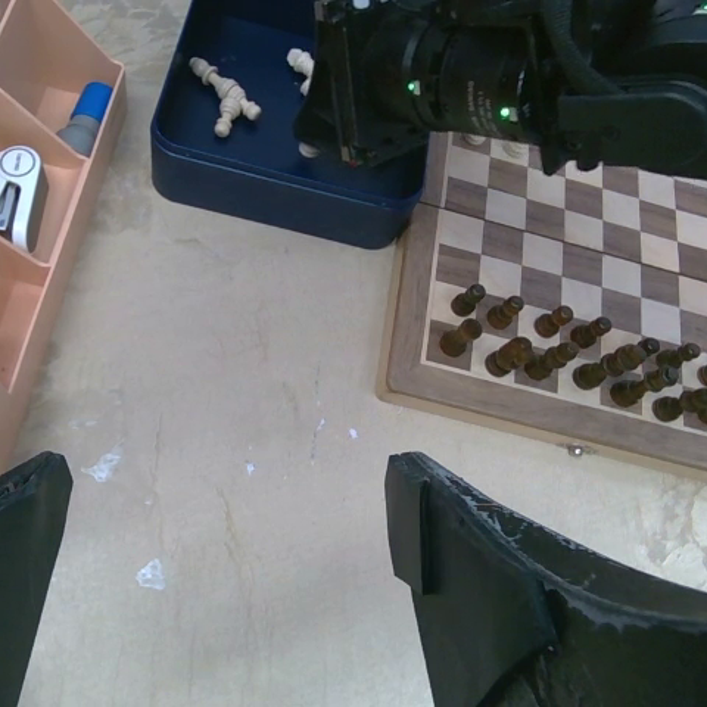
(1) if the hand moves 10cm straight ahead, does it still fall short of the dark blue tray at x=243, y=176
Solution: Yes
